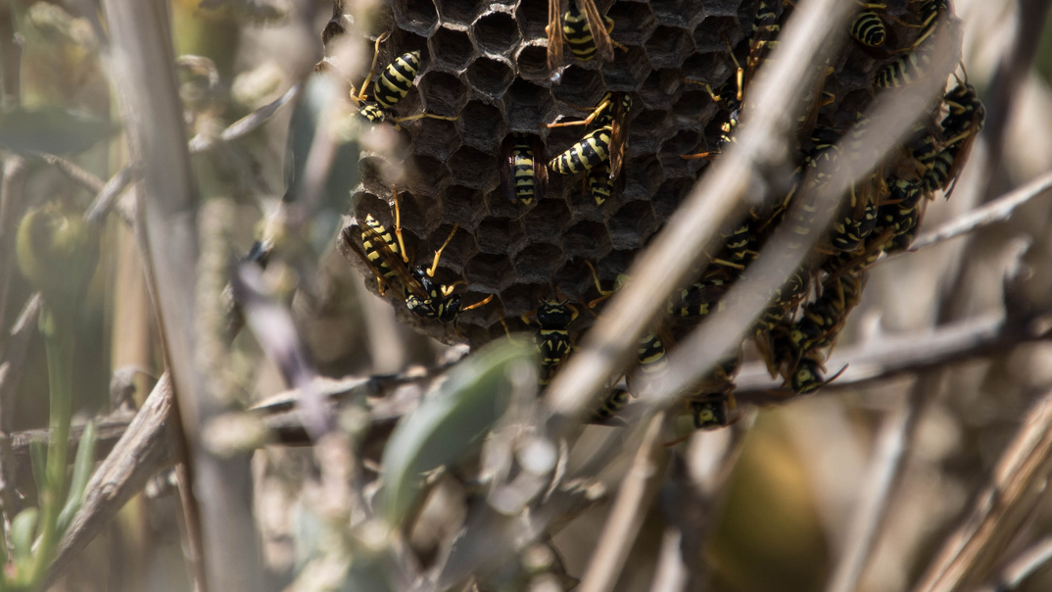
Need depth of the green leaf at (449, 422) from the camera. Reply in plain English. Answer: I'd say 135mm.
